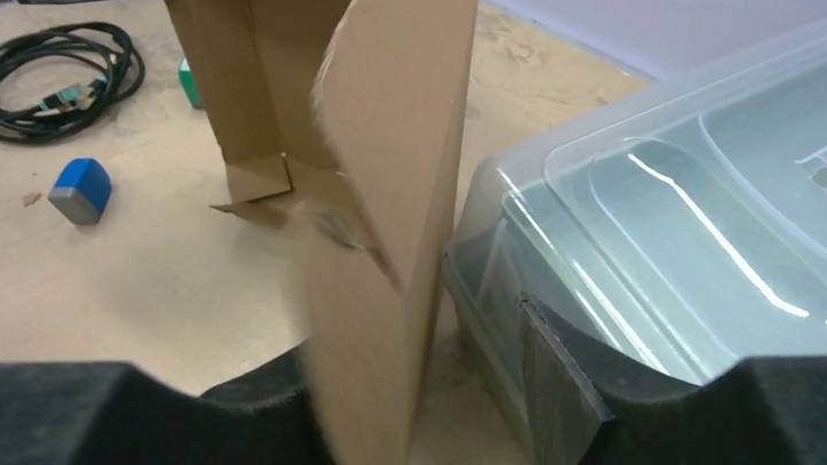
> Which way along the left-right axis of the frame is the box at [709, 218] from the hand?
right
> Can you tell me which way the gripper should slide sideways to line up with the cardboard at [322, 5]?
left
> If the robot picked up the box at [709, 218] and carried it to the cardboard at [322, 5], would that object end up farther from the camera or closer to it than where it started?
farther
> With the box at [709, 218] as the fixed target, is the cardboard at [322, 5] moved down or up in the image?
down
